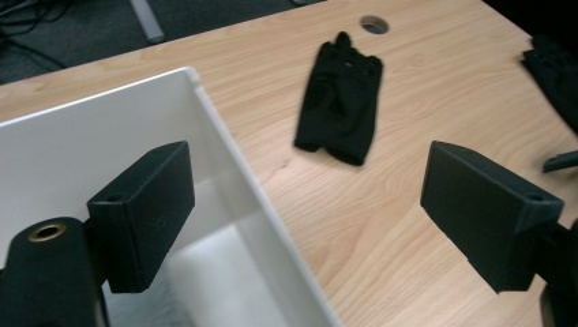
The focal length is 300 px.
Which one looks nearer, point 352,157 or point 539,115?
point 352,157

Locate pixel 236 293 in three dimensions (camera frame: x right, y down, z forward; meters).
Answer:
(-0.046, 0.112, 0.255)

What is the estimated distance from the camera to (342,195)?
320 mm

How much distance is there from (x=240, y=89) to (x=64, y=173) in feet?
0.749

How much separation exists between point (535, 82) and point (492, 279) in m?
0.530

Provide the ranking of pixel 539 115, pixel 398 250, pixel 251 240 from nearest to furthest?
pixel 251 240
pixel 398 250
pixel 539 115

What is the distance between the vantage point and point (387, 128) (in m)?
0.374

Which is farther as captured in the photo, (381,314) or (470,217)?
(381,314)

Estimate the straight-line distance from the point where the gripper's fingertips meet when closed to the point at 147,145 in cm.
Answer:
15.3

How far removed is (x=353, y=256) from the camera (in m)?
0.288

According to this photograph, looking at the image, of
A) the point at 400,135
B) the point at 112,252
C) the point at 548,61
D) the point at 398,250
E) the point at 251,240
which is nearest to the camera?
the point at 112,252

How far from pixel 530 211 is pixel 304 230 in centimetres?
24.3

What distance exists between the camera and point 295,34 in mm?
448

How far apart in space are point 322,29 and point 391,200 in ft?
0.964

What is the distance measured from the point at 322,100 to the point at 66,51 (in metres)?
1.468

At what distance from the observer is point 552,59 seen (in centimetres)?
45.8

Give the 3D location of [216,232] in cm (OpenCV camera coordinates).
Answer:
(-6.9, 6.5, 27.9)

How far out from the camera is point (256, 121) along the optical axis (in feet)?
1.173

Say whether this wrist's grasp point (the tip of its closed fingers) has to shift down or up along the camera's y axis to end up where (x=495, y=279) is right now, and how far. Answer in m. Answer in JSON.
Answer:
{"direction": "down", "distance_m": 0.027}

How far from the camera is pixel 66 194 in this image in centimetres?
21.2

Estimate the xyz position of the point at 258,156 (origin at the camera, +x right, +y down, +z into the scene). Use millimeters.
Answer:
(-35, -9, 334)

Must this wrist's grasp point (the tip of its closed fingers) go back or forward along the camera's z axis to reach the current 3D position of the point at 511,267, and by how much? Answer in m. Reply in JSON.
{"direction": "back", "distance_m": 0.043}

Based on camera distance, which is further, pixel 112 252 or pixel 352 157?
pixel 352 157

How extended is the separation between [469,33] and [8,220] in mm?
640

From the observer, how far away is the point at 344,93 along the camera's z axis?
1.222 ft

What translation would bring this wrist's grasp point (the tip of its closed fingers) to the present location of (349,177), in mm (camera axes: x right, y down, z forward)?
(58, 14, 221)

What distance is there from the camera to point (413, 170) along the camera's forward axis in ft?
1.136
